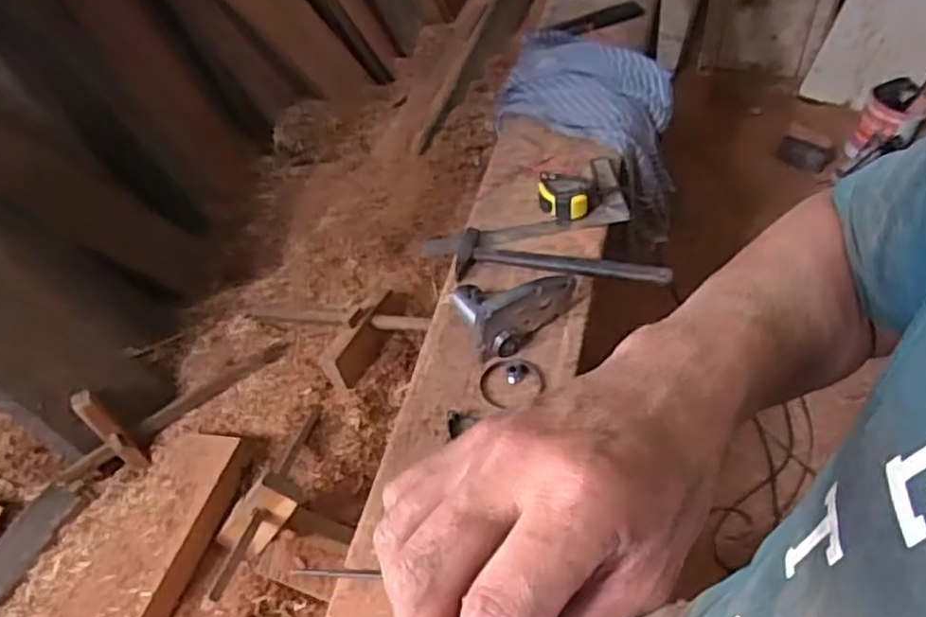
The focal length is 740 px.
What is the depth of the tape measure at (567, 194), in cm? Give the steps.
Opposite edges: (537, 199), (597, 199)
Real size parallel to the image plane ≈ 8.6 cm
Apparent size = 597 − 537 = 60 px
Distance from the camera = focal length × real size / apparent size = 740 × 8.6 / 60 = 106.1 cm
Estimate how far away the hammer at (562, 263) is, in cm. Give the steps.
Opposite edges: (453, 255), (669, 269)
Real size parallel to the image plane ≈ 29.6 cm
Apparent size = √((669 − 453)² + (269 − 255)²) = 216 px
Distance from the camera = focal length × real size / apparent size = 740 × 29.6 / 216 = 101.4 cm
